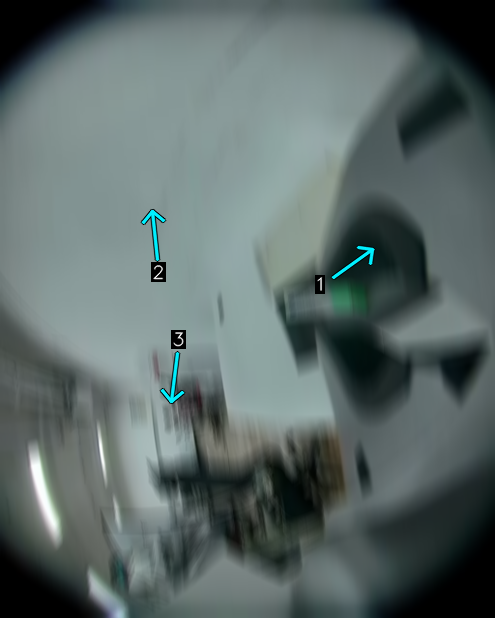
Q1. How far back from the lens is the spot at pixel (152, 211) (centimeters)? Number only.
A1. 36.4

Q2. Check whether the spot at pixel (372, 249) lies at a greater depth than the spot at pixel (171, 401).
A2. no

